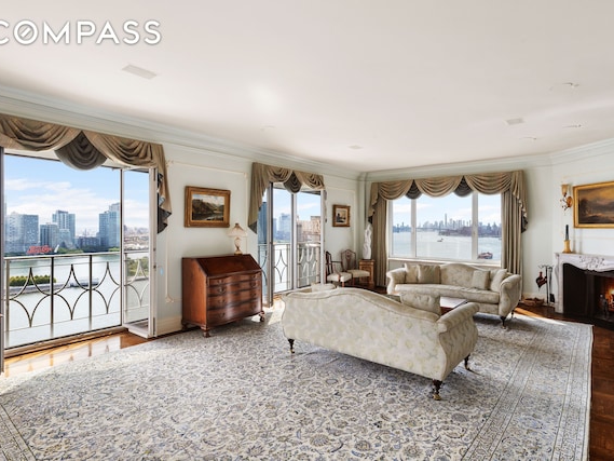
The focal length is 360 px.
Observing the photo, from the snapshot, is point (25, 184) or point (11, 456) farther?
point (25, 184)

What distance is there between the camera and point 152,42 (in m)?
2.49

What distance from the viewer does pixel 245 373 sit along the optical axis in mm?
3385

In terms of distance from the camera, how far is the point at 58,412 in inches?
105

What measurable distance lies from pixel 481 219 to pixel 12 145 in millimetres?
7213

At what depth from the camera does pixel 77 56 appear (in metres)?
2.70

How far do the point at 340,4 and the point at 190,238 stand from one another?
12.3 feet

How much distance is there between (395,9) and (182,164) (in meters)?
3.58

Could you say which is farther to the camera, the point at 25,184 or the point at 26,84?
the point at 25,184

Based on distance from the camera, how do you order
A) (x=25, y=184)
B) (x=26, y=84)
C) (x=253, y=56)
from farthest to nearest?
(x=25, y=184) > (x=26, y=84) > (x=253, y=56)

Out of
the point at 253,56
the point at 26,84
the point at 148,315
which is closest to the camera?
the point at 253,56

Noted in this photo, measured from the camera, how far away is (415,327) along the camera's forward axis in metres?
2.89

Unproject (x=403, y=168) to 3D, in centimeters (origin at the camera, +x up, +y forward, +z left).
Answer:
(133, 767, -208)

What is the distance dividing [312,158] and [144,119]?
3.09 m

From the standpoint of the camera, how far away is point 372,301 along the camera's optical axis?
10.1ft

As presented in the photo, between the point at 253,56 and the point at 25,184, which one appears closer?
the point at 253,56

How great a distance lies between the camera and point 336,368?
347 centimetres

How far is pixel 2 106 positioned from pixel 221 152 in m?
2.50

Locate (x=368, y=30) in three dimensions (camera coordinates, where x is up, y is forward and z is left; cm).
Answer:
(130, 231, -40)

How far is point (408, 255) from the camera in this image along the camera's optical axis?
7938 millimetres

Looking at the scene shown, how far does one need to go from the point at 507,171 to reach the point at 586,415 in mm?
4950

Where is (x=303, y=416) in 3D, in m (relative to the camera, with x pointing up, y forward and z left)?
(-1.36, 2.61, 0.02)

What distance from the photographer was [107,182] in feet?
20.3
